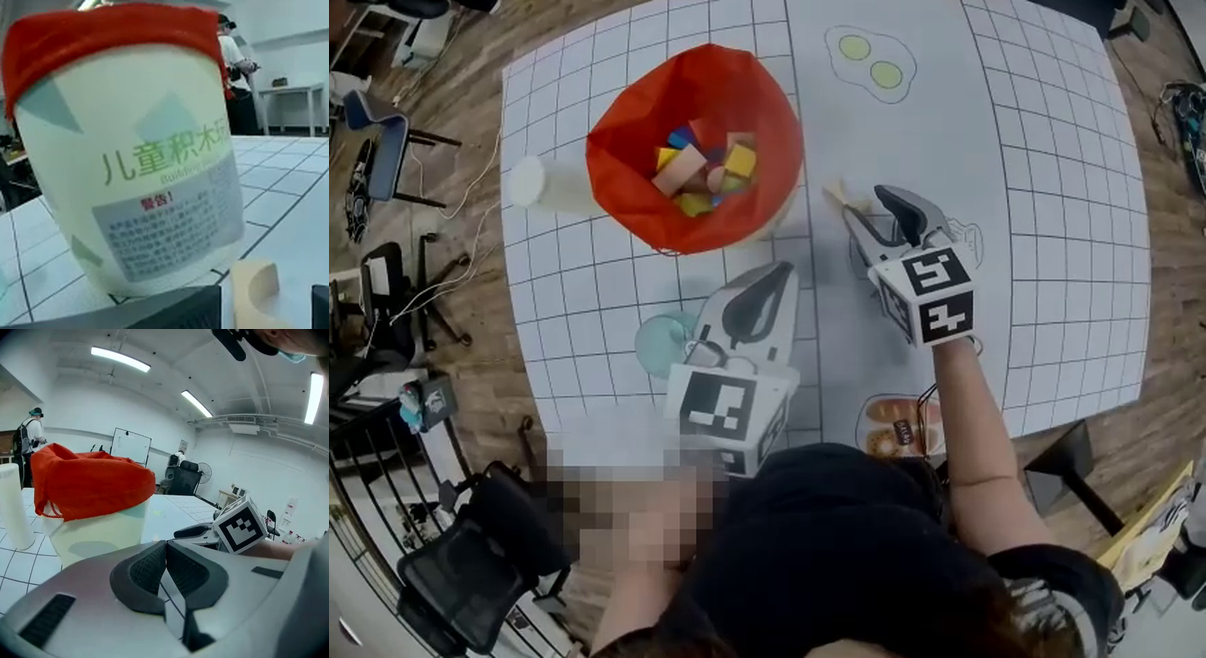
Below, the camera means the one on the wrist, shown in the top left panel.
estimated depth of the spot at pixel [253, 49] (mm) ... 3260
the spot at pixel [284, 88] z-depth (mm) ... 2789
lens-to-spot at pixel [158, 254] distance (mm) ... 165
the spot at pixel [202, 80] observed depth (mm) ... 156
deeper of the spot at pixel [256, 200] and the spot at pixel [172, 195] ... spot at pixel [256, 200]
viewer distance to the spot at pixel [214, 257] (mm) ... 178
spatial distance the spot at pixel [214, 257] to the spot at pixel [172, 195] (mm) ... 66
